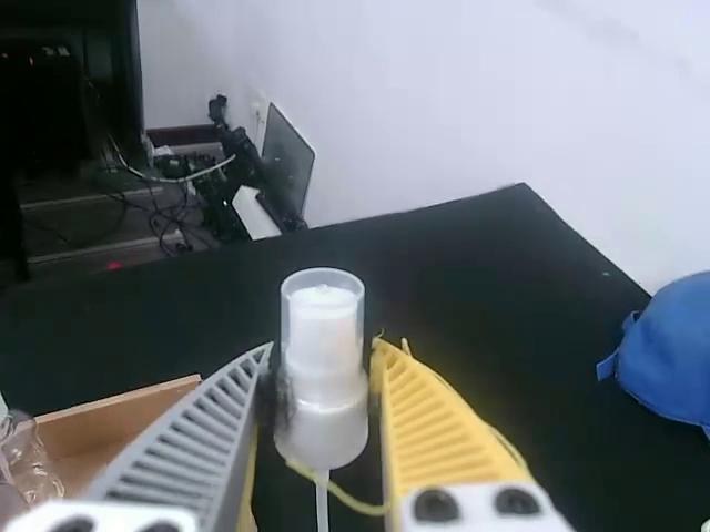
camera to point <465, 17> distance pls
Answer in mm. Around 729 millimetres.
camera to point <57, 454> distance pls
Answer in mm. Around 401 millimetres.
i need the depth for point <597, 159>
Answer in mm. Around 637 millimetres.
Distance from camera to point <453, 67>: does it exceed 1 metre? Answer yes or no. No.
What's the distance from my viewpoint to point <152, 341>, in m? Around 0.488 metres.
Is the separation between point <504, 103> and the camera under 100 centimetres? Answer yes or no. Yes.
